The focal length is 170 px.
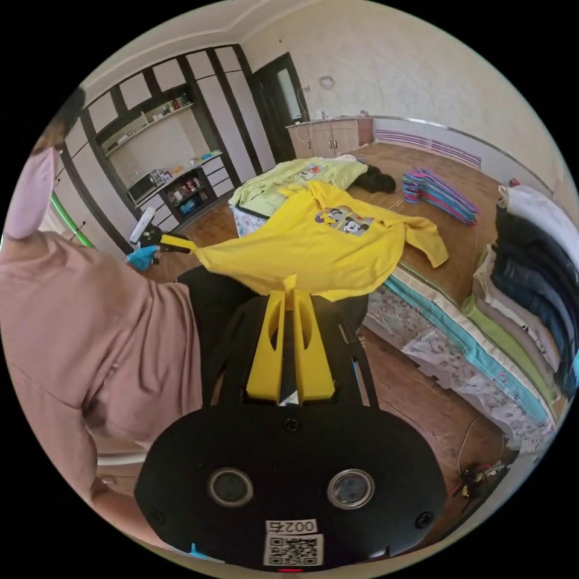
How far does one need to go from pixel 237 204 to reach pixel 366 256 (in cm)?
84.4

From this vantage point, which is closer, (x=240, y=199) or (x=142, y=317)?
(x=142, y=317)

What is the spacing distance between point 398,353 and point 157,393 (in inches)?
39.47

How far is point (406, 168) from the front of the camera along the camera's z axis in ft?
2.755

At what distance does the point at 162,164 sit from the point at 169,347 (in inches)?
144.52

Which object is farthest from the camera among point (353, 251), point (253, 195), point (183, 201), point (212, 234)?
point (183, 201)

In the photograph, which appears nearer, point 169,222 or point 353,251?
point 353,251

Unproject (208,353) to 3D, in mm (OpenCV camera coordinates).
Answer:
(-155, 111, 282)

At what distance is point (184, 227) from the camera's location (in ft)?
8.530

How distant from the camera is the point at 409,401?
0.629 meters

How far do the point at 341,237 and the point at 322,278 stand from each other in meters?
0.171

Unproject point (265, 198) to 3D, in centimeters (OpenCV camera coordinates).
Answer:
(-13.0, -47.2, 76.2)

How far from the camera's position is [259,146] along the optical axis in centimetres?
256.3

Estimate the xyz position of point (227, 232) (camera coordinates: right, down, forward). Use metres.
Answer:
(-0.823, -0.770, 1.986)

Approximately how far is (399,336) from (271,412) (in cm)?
65.0

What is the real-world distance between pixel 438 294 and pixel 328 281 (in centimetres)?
30.3

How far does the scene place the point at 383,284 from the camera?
458mm

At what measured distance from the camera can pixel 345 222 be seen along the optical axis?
1.758 feet

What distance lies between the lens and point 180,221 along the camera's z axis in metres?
2.521

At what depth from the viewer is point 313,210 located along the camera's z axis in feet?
1.947

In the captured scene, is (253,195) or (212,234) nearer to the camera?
(253,195)

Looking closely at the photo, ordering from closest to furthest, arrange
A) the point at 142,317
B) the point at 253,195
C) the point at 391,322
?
the point at 142,317
the point at 391,322
the point at 253,195

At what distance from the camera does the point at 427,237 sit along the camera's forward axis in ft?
1.343
